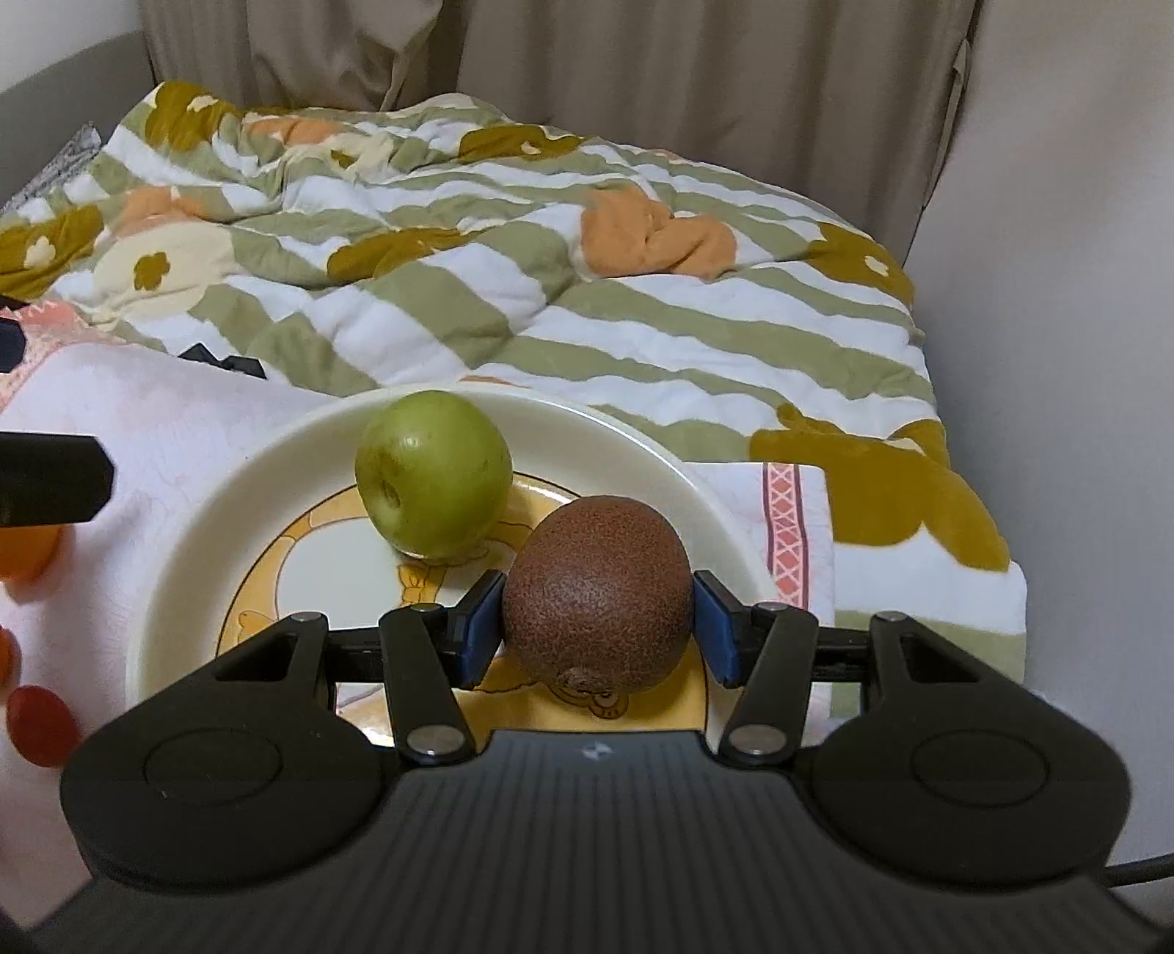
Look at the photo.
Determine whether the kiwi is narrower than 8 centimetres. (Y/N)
Y.
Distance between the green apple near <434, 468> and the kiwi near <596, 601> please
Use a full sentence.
A string stretched from the green apple near <434, 468> to the kiwi near <596, 601> would measure 6.4 centimetres.
